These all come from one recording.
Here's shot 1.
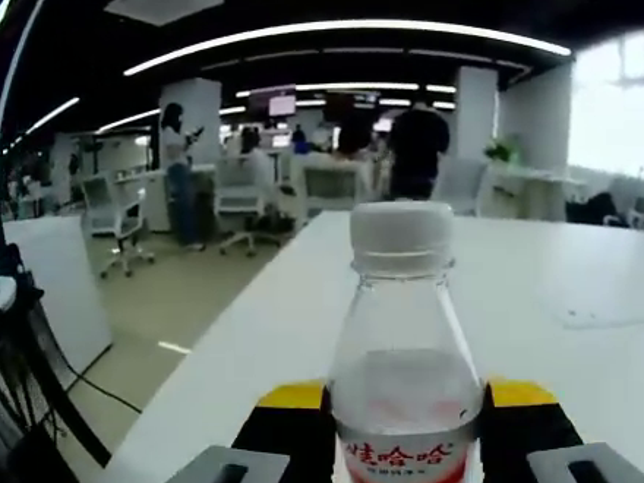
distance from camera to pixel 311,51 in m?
4.52
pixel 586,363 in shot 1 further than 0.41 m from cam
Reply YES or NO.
NO.
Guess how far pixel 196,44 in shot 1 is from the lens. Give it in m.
3.56
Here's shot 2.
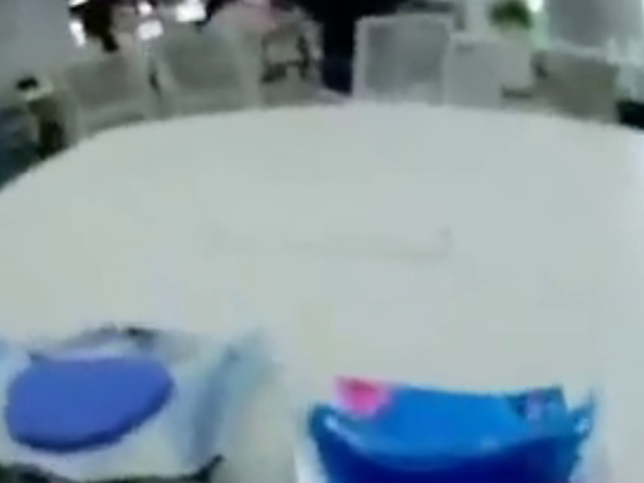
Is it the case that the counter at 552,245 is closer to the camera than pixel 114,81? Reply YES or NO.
YES.
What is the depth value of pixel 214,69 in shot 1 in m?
4.86
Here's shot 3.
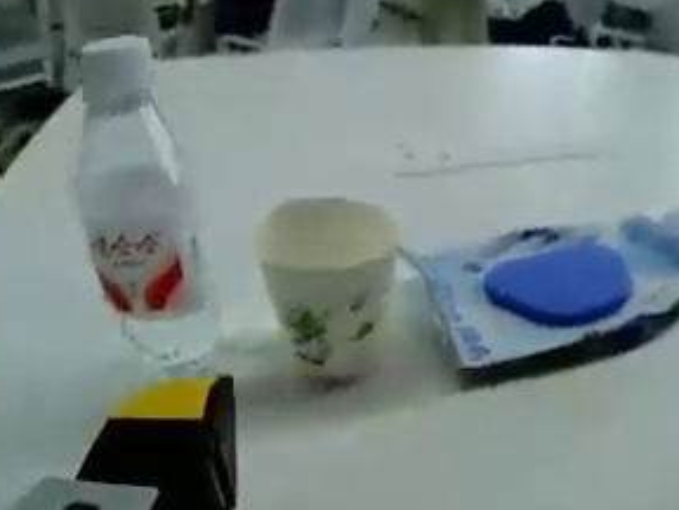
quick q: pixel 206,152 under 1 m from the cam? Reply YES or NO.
YES.
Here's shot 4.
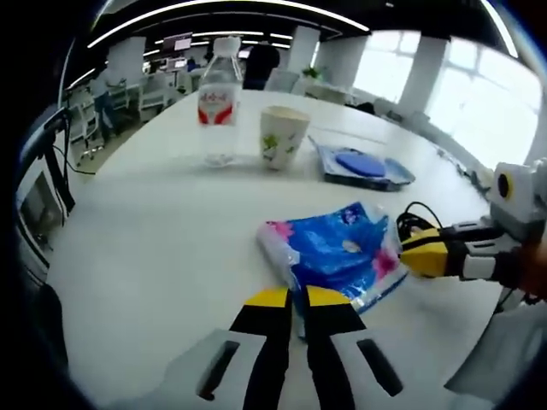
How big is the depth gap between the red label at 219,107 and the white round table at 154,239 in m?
0.04
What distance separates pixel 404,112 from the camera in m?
2.37
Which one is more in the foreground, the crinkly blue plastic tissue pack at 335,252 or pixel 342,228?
crinkly blue plastic tissue pack at 335,252
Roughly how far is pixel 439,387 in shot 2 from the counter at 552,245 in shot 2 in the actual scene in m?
0.22
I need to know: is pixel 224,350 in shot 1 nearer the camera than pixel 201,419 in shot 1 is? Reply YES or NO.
NO.
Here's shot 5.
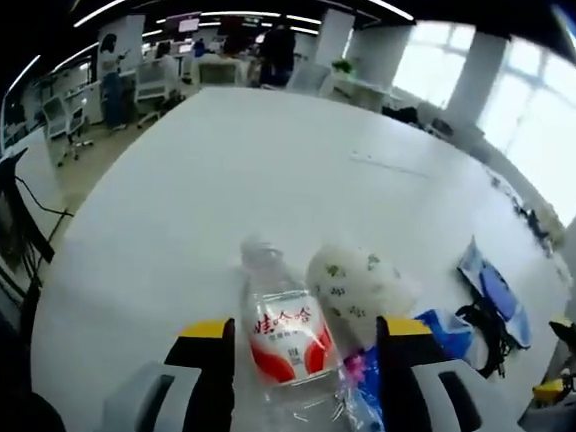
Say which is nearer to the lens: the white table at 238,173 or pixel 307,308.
pixel 307,308
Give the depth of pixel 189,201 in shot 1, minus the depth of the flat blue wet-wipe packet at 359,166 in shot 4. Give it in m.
2.89
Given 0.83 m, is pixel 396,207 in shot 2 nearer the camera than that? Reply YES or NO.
YES.
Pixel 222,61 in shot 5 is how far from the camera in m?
1.54
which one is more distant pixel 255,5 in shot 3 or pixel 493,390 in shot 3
pixel 255,5 in shot 3
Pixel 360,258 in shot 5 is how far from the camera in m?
0.15
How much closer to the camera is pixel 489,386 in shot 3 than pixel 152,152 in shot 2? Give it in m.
0.52
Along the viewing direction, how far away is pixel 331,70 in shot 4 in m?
4.20
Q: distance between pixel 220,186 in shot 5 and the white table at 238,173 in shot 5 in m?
0.04
